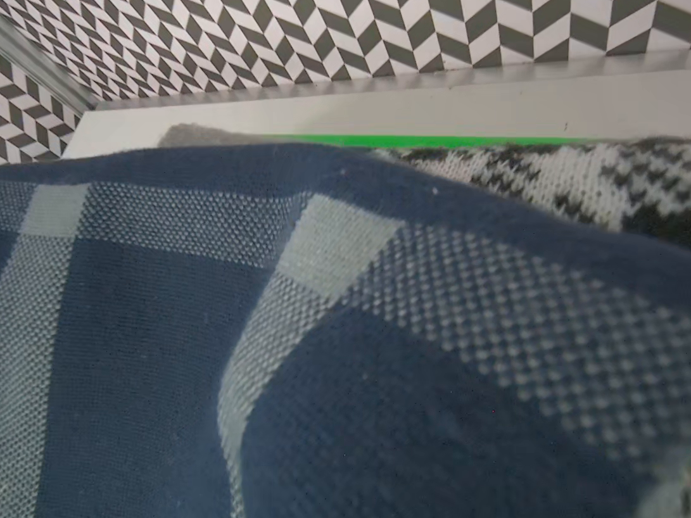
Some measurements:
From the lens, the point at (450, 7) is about 346 millimetres away.
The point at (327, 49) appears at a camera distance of 412 millimetres.
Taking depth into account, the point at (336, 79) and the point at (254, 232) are 344 millimetres apart.
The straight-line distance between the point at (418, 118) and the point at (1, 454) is 358 millimetres.
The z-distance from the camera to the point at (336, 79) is 440 millimetres.
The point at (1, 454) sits 143 millimetres from the camera.
